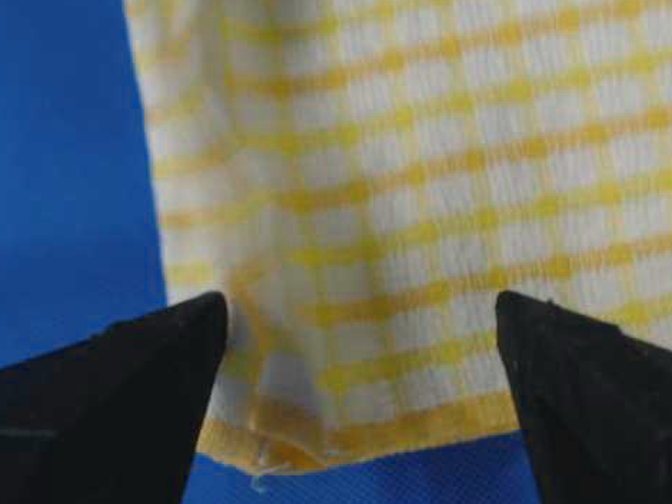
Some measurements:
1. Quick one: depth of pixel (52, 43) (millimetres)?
roughly 248 mm
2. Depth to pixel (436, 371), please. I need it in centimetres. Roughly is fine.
roughly 20 cm
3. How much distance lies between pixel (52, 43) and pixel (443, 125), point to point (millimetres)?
roughly 111 mm
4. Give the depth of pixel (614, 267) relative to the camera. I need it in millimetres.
roughly 191 mm
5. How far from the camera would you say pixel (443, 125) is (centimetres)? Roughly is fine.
roughly 20 cm
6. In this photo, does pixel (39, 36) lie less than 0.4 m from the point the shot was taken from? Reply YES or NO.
YES
